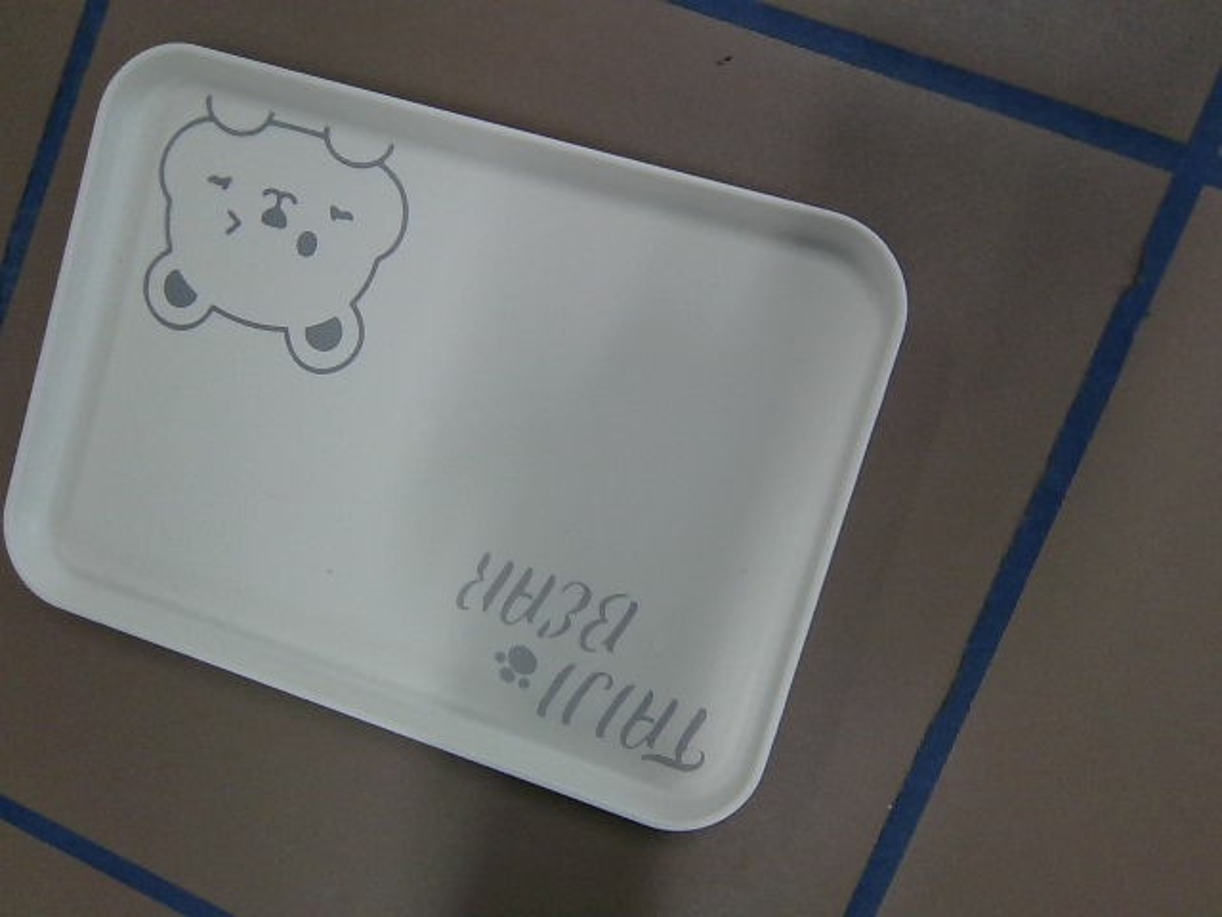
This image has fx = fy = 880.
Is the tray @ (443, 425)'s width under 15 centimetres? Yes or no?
No

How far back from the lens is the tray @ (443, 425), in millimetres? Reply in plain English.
The distance between the lens and the tray @ (443, 425) is 329 millimetres.

